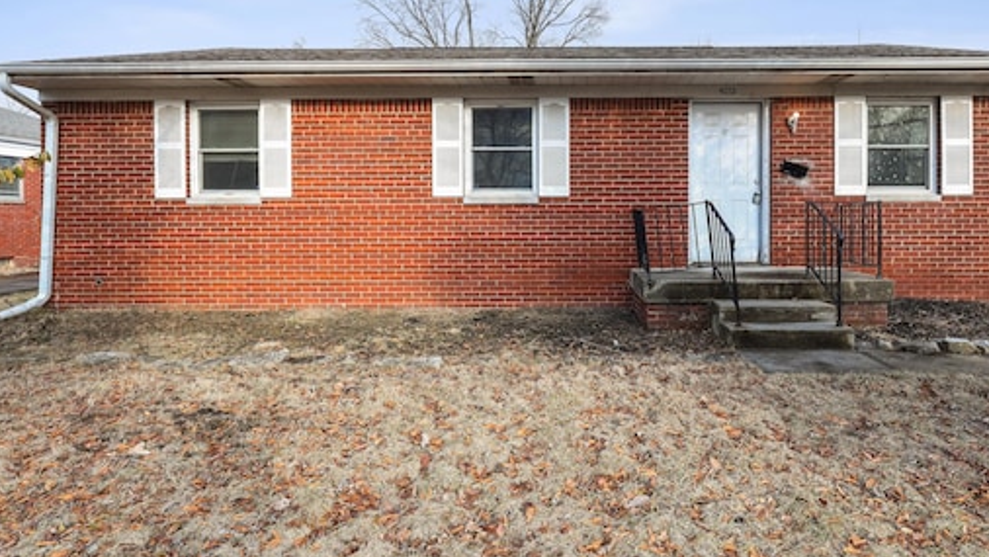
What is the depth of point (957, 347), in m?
5.469
